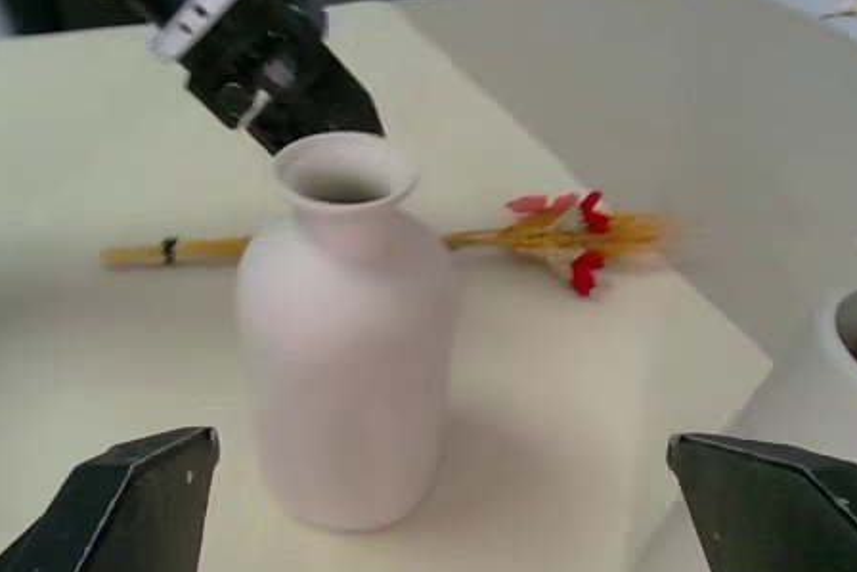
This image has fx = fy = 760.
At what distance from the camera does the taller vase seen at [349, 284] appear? 23.0 cm.
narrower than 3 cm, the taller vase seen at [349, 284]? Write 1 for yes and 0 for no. 0
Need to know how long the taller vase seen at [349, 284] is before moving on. 14.5 cm.
